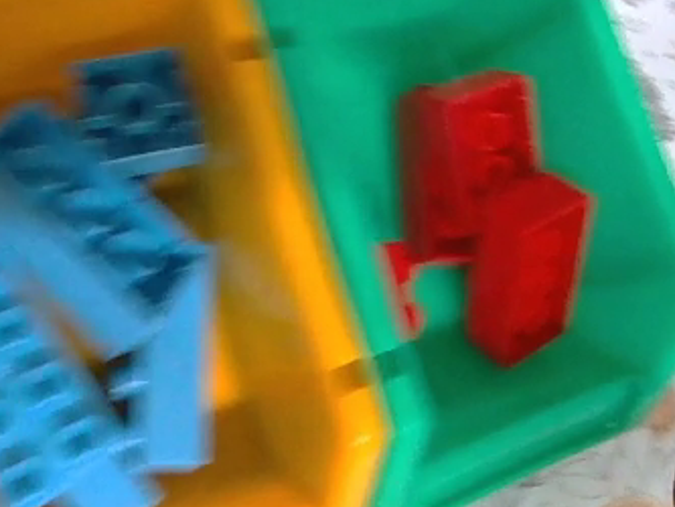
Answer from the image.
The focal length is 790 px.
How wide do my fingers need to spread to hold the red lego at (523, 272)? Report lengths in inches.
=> 1.4 inches
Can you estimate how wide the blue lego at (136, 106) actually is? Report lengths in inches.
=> 1.3 inches
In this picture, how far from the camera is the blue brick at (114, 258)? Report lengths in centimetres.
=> 20.7 centimetres
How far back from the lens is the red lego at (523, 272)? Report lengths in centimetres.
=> 25.6 centimetres
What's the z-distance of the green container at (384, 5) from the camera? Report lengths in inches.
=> 11.0 inches
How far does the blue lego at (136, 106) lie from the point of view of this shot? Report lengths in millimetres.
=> 228 millimetres
